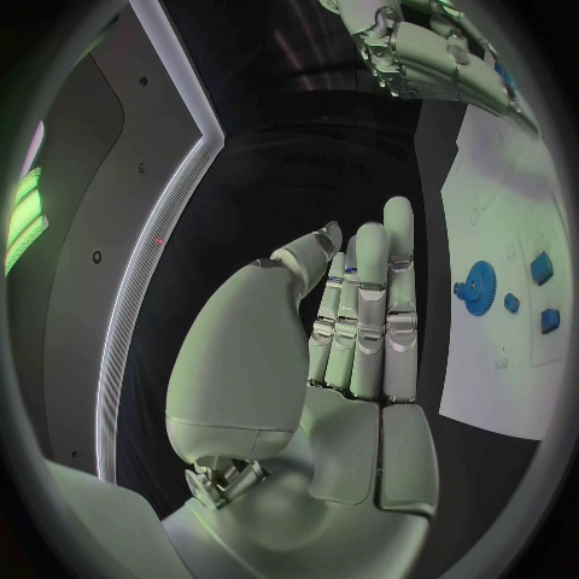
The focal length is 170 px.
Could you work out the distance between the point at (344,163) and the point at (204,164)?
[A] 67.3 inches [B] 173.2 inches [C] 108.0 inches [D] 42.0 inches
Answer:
A
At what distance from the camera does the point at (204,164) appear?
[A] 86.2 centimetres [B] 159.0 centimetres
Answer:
B
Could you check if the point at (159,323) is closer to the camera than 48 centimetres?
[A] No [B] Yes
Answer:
A
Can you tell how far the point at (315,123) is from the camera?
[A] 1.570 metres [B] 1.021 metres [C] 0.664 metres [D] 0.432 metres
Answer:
B
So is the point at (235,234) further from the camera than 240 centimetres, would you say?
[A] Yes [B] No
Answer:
B
